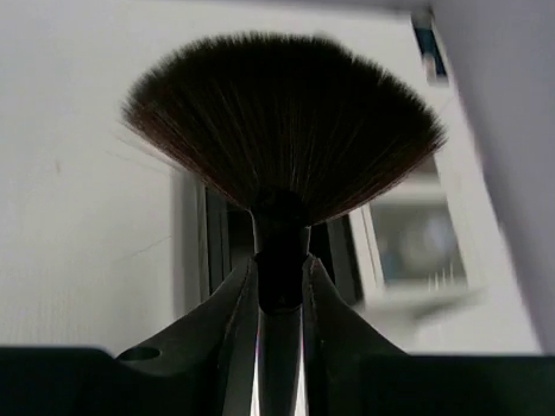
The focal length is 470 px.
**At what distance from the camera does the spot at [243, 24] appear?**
I'd estimate 605 millimeters.

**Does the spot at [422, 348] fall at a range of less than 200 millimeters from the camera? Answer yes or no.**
No.

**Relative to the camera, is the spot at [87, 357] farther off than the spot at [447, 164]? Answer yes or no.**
No.

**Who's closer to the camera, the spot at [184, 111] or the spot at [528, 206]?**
the spot at [184, 111]

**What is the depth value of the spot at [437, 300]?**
Looks like 363 millimeters.

